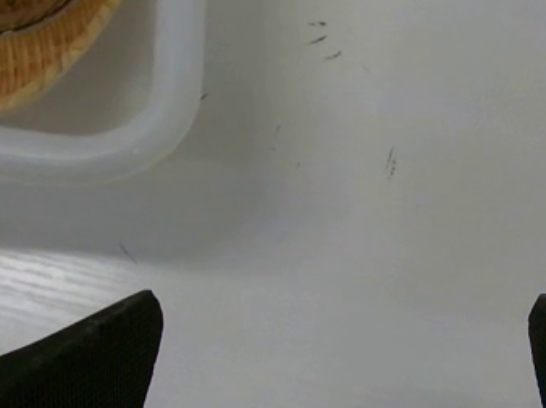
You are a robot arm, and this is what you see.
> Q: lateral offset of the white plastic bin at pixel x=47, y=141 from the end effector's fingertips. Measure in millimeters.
left by 111 mm
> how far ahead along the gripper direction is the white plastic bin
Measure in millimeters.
approx. 88 mm
